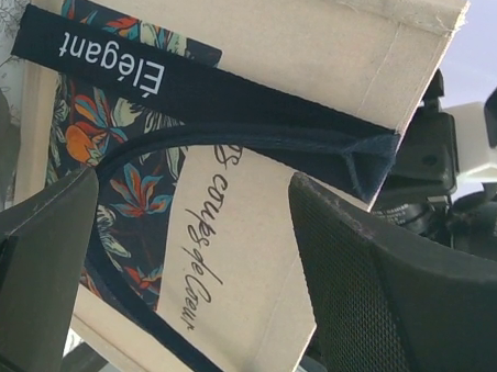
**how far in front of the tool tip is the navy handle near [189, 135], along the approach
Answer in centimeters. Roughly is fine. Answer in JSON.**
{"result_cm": 7}

